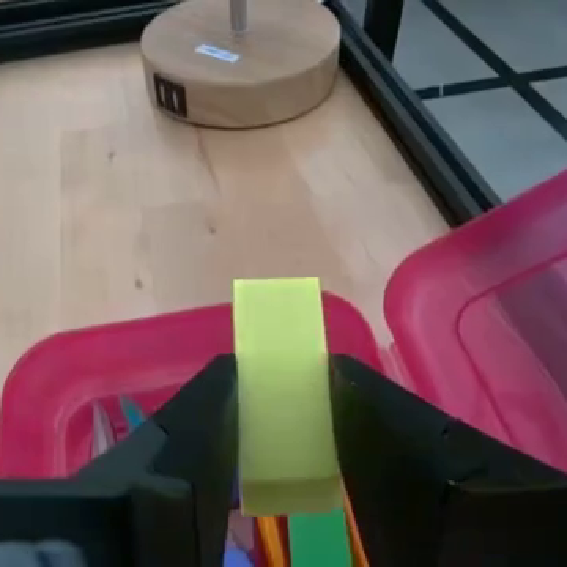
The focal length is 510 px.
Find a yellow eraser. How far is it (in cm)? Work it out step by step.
Position in the image: (290, 482)
Edges: (281, 279), (291, 511)
Size in the image = sqrt((291 - 281)**2 + (511 - 279)**2) = 232 px
Real size ~ 4.7 cm
Depth = focal length * real size / size in the image = 510 * 4.7 / 232 = 10.3 cm
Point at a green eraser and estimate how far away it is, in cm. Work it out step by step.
Position in the image: (318, 533)
Edges: (289, 541), (347, 537)
Size in the image = sqrt((347 - 289)**2 + (541 - 537)**2) = 58 px
Real size ~ 1.9 cm
Depth = focal length * real size / size in the image = 510 * 1.9 / 58 = 16.7 cm
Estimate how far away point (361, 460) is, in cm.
8.6
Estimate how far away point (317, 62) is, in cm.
32.2
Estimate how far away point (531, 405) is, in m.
0.193
